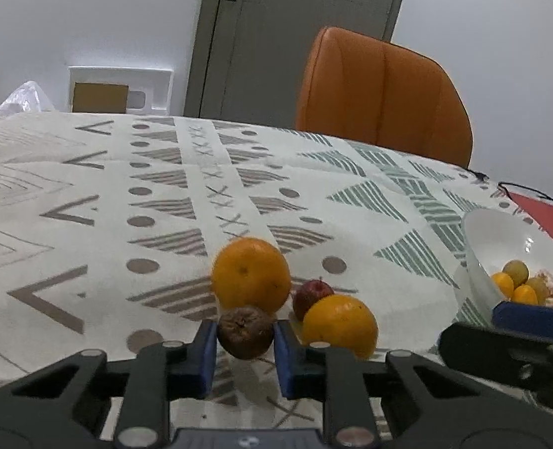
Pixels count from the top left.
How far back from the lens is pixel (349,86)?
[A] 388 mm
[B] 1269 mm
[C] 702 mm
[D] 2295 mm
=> [C]
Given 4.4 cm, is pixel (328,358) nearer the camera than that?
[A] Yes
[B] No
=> [B]
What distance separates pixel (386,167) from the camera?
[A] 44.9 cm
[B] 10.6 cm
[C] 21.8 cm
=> [A]
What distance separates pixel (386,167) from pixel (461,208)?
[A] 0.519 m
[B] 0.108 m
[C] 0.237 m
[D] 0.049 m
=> [B]
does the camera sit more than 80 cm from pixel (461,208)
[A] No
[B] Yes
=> [A]
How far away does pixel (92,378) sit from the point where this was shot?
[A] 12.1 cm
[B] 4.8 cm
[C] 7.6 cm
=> [C]
